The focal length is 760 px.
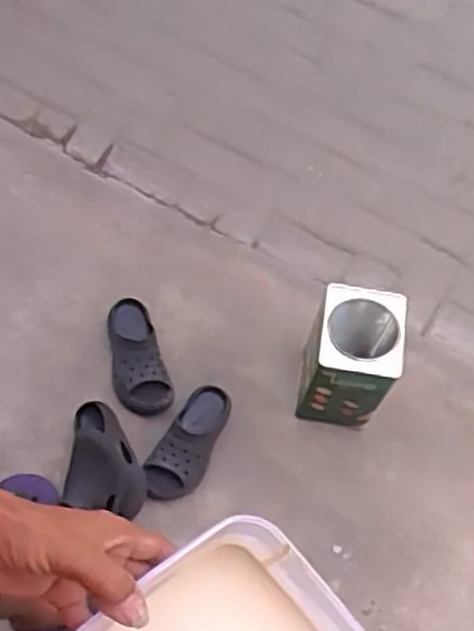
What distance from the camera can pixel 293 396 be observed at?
1.549m

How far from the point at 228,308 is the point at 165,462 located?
0.374 m

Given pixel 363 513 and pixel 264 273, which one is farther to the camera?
pixel 264 273

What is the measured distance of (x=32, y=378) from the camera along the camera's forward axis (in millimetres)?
1525

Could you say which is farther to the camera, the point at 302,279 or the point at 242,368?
the point at 302,279

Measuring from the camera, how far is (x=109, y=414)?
1451mm

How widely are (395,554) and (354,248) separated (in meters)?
0.730

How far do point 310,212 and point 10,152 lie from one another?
0.742 meters

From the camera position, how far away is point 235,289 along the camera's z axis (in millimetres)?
1652

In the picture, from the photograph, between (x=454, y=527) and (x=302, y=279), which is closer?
(x=454, y=527)

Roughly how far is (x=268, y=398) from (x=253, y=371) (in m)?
0.067

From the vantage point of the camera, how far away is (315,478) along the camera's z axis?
149.6 centimetres

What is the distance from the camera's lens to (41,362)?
153.9cm

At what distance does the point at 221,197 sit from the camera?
1.853 m

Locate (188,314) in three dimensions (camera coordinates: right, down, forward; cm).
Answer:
(-10.4, 0.3, 161.6)

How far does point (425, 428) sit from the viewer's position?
1.583m

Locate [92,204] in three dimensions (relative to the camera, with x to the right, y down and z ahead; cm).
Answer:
(-33.3, -24.8, 177.3)

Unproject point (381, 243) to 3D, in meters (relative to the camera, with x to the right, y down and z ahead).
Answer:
(0.327, -0.156, 1.841)

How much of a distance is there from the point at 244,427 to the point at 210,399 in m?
0.094

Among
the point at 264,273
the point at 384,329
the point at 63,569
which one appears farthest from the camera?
the point at 264,273

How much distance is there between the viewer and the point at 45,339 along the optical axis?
61.92 inches

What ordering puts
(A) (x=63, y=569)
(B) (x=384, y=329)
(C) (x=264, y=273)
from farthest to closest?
(C) (x=264, y=273) > (B) (x=384, y=329) > (A) (x=63, y=569)

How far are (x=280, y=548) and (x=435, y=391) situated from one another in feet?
4.117
